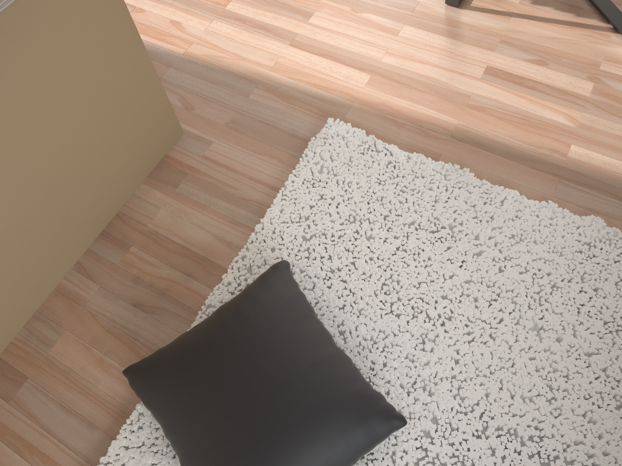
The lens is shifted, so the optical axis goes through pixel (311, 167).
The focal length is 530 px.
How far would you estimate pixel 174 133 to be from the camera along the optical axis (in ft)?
7.00

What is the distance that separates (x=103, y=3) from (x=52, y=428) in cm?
127

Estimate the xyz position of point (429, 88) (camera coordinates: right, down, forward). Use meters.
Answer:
(0.49, -0.32, 2.22)

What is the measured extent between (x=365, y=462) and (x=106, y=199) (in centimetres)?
121

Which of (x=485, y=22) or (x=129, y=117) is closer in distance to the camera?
(x=129, y=117)

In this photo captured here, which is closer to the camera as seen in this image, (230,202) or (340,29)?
(230,202)

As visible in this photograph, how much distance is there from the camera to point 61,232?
1772mm

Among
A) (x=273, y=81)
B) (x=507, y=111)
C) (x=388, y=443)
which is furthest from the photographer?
(x=273, y=81)

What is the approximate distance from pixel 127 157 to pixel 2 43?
2.19 feet

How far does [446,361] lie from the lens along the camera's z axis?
159cm

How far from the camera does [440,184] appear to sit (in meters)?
1.92

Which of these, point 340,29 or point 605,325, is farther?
point 340,29

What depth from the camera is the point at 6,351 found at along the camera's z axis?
1740 millimetres

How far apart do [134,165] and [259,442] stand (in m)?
1.08

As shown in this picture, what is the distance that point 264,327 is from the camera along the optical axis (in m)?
1.50

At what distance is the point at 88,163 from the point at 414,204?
1.11 m

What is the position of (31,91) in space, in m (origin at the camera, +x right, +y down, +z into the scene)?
(-0.76, -0.21, 1.46)

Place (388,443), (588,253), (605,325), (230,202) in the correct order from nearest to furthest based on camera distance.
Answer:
(388,443), (605,325), (588,253), (230,202)

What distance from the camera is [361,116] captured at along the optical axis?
7.10 ft

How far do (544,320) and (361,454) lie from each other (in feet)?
2.28

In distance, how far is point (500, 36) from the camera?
7.72ft

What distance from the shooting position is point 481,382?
156cm

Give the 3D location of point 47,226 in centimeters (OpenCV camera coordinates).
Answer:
(-84, 19, 170)
